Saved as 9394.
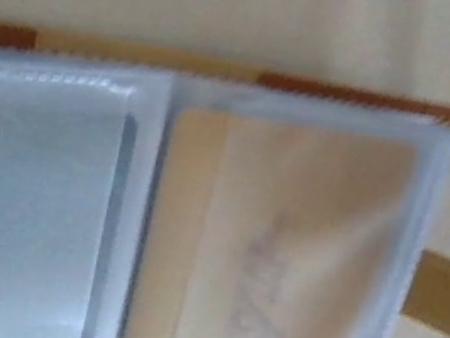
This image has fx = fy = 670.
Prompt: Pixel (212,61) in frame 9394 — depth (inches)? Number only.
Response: 5.0

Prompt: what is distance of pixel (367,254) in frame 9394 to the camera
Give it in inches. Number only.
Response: 5.8

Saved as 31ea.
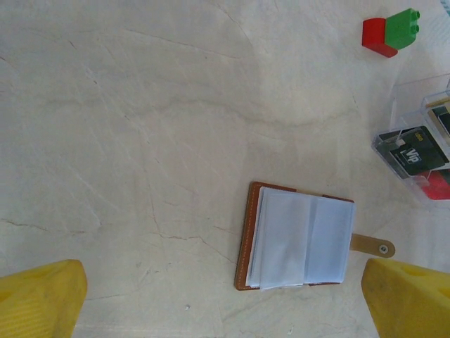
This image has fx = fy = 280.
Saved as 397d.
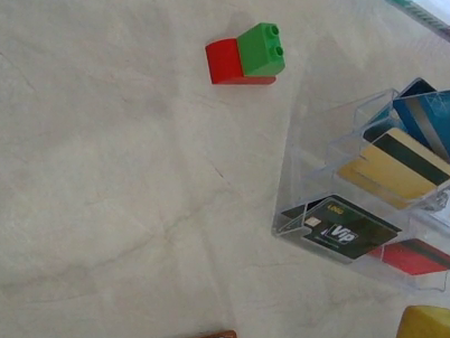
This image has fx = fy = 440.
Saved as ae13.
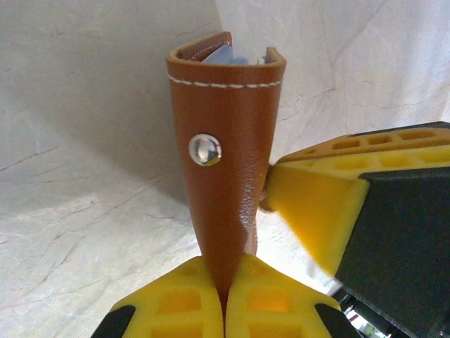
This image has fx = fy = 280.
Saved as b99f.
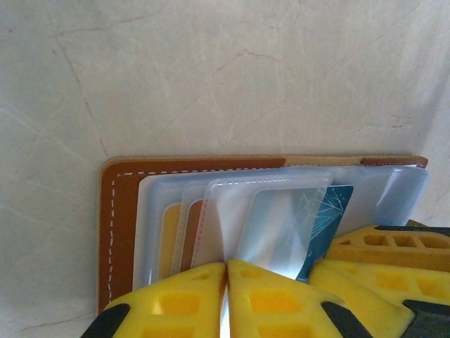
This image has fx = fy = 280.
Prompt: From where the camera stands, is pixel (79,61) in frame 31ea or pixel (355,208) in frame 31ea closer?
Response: pixel (79,61) in frame 31ea

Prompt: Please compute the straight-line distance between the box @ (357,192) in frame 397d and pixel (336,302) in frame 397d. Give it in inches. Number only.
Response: 4.1

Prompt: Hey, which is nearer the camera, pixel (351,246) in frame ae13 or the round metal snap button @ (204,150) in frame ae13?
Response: round metal snap button @ (204,150) in frame ae13

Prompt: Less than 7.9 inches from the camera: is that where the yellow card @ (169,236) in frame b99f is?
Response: yes

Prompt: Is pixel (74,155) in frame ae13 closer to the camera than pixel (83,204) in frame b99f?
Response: no

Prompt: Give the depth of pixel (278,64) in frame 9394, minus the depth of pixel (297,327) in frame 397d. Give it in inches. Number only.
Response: -8.8

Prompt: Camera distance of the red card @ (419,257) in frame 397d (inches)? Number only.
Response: 16.4

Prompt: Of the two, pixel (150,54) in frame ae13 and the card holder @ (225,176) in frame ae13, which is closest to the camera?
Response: card holder @ (225,176) in frame ae13

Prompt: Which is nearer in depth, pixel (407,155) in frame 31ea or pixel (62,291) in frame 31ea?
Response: pixel (62,291) in frame 31ea

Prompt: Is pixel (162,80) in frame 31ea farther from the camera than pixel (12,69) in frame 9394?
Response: yes

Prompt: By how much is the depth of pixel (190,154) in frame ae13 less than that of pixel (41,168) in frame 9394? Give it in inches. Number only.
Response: 1.8

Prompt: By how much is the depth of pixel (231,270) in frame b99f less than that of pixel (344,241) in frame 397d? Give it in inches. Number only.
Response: 11.6

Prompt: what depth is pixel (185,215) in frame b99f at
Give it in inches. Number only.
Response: 3.2

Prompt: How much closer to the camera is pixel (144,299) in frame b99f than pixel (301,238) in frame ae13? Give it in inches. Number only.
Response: 1.2

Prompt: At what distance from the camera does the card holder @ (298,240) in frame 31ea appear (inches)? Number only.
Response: 11.4

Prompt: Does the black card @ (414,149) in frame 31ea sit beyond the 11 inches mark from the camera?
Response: yes

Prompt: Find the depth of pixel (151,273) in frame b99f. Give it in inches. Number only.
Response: 3.3

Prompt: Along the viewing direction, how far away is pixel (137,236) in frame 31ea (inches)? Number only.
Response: 8.4

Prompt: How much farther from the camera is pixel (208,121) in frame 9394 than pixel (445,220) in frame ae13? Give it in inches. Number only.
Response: 2.0

